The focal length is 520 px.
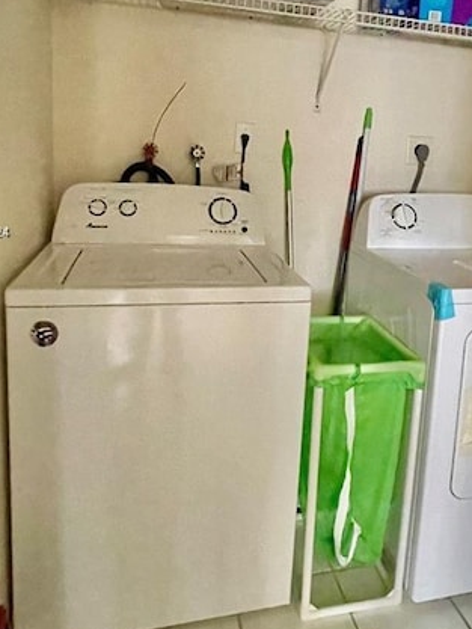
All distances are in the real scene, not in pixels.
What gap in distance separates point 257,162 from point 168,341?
3.00ft

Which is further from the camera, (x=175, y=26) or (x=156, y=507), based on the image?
(x=175, y=26)

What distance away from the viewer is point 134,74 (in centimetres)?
174

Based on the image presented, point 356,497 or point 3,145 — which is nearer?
point 3,145

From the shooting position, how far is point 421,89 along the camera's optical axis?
6.20 feet

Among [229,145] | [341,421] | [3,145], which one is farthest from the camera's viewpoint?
[229,145]

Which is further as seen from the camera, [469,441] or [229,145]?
[229,145]

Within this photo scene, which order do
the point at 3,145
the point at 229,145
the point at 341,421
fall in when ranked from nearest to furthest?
1. the point at 3,145
2. the point at 341,421
3. the point at 229,145

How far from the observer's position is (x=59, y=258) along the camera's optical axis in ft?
4.98

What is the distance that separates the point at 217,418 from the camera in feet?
4.48

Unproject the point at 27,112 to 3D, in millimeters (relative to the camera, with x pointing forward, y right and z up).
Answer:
(1437, -569, 572)

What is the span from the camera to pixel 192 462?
1400mm

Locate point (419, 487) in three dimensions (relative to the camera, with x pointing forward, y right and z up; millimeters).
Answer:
(1521, 538, -482)

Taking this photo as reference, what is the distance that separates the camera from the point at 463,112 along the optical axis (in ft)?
6.39

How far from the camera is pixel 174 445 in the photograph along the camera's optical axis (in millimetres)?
1375

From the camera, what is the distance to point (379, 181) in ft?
6.47

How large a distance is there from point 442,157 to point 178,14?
1.18 m

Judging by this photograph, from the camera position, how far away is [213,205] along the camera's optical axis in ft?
5.71

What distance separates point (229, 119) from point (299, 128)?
27cm

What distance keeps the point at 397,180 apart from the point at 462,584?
1392 mm

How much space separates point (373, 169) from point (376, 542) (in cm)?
131

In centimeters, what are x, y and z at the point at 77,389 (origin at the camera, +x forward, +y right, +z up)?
(129, -36, -16)

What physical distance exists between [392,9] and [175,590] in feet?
6.12
